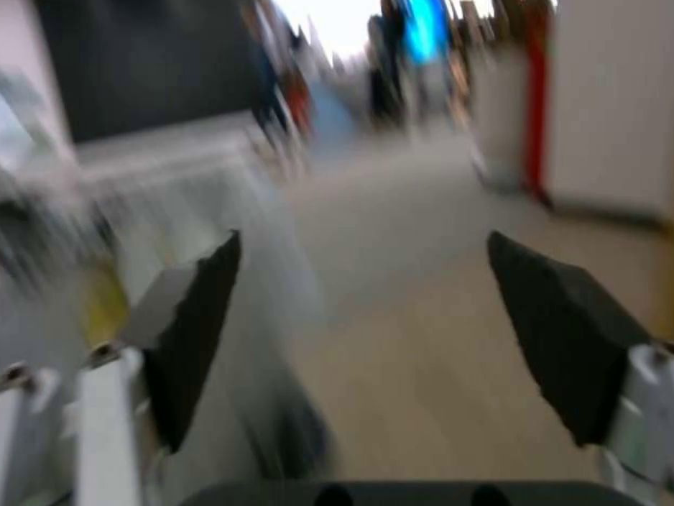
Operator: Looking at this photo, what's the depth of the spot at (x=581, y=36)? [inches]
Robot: ~43.9 inches
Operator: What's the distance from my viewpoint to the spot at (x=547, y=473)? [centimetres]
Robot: ~48.8 centimetres
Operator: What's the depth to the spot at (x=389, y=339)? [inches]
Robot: ~32.3 inches
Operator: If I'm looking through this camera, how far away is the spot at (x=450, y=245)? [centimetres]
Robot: ~121.5 centimetres
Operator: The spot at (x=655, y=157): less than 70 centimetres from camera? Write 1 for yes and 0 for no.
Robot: 0
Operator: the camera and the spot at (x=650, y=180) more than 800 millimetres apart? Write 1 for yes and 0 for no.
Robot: 1
